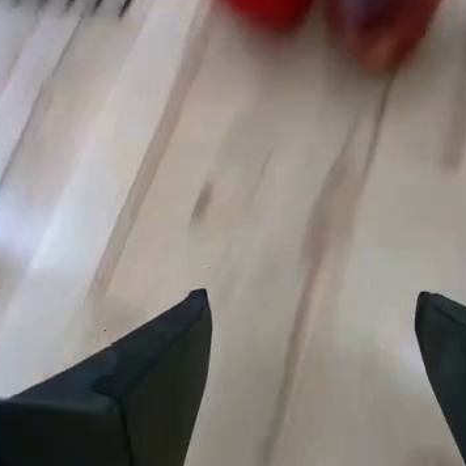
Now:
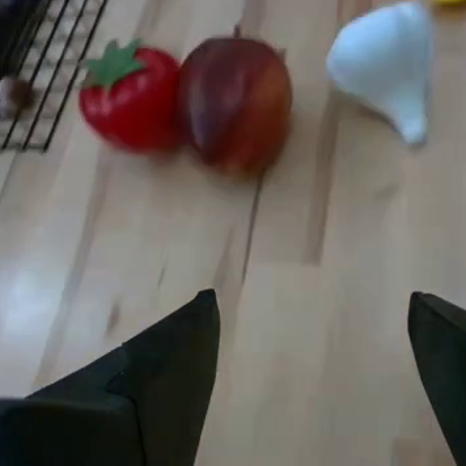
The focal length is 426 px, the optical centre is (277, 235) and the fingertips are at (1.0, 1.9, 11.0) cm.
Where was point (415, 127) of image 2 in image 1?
out of view
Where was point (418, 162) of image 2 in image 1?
out of view
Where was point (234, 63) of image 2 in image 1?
out of view
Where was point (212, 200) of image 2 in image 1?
[333, 89]
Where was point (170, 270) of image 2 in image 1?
[278, 154]
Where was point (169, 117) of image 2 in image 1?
out of view
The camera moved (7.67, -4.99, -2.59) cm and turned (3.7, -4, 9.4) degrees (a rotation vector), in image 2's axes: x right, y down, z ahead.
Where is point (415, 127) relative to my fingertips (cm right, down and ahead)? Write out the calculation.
Match in image 1: out of view, so can't triangulate
Depth by eye ~ 23.0 cm
Right of the camera = (x - centre x) * depth / focal length = (415 - 277) * 23.0 / 426 = 7.5 cm
Down from the camera = (y - centre y) * depth / focal length = (127 - 235) * 23.0 / 426 = -5.8 cm
From the fingertips = (right, down, depth) - fingertips = (7.5, -5.8, 23.0) - (1.0, 1.9, 11.0) = (6.5, -7.7, 12.0) cm
Between the fingers? no
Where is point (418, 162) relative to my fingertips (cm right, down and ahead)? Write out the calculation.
Match in image 1: out of view, so can't triangulate
Depth by eye ~ 23.4 cm
Right of the camera = (x - centre x) * depth / focal length = (418 - 277) * 23.4 / 426 = 7.7 cm
Down from the camera = (y - centre y) * depth / focal length = (162 - 235) * 23.4 / 426 = -4.0 cm
From the fingertips = (right, down, depth) - fingertips = (7.7, -4.0, 23.4) - (1.0, 1.9, 11.0) = (6.7, -5.9, 12.4) cm
Between the fingers? no
